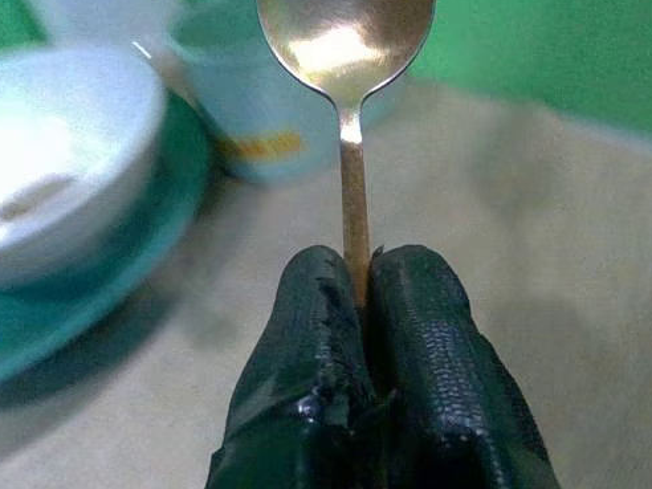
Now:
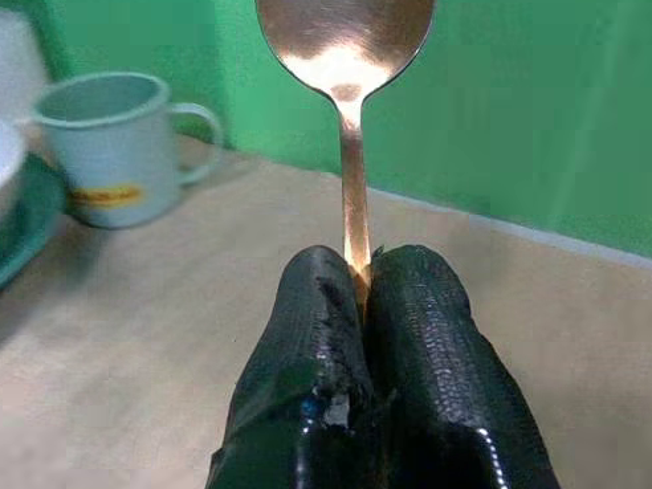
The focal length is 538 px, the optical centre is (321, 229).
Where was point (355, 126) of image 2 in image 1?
moved
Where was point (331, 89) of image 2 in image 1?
moved
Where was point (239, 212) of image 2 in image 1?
[420, 164]
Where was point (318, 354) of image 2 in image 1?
on the gripper
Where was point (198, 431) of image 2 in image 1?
hidden
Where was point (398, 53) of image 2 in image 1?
moved
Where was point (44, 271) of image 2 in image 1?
[190, 241]
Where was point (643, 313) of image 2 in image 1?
out of view
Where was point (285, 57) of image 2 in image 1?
moved
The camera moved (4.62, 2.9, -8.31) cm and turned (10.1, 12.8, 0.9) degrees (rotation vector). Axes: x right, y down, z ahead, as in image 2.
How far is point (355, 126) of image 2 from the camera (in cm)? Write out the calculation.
Same point in image 1: it moved, so can't triangulate
Depth ≈ 12.0 cm
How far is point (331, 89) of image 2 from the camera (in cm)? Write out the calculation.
Same point in image 1: it moved, so can't triangulate
Depth ≈ 12.2 cm
